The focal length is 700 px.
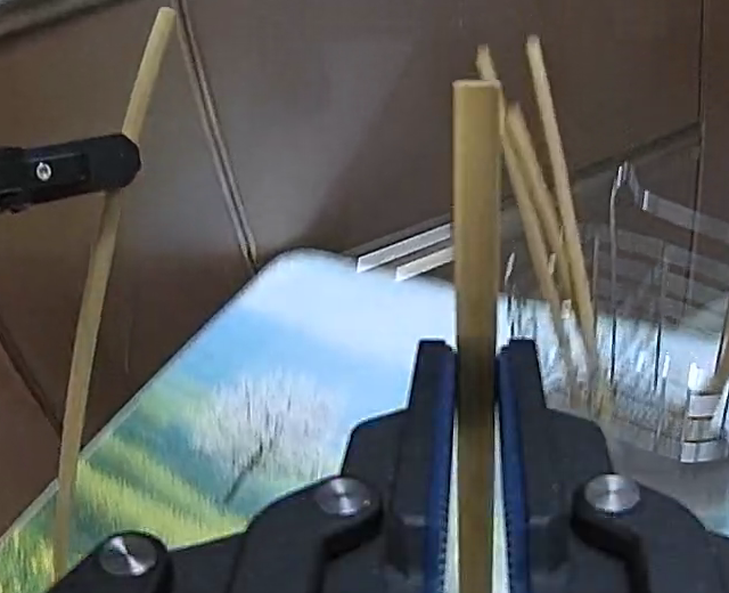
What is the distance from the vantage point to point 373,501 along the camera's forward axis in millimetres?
85

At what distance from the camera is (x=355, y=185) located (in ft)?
2.134

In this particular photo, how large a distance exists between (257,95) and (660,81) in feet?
1.506

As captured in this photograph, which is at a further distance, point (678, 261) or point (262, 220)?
point (678, 261)

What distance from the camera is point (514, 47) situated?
0.629 m

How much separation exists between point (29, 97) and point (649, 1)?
2.028 feet

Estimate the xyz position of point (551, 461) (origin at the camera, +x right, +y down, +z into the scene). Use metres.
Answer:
(0.025, 0.023, 0.091)

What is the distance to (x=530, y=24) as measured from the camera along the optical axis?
24.40 inches

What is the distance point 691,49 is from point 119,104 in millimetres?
623

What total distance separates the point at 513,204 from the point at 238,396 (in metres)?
0.369

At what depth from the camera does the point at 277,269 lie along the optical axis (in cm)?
64.2

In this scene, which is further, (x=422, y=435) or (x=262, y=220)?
(x=262, y=220)

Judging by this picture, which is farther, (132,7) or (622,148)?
(622,148)

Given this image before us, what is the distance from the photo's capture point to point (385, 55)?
0.588 meters

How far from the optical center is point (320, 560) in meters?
0.077

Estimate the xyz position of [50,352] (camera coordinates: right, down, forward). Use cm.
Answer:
(-30.4, 6.4, 63.0)

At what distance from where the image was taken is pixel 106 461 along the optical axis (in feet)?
1.613
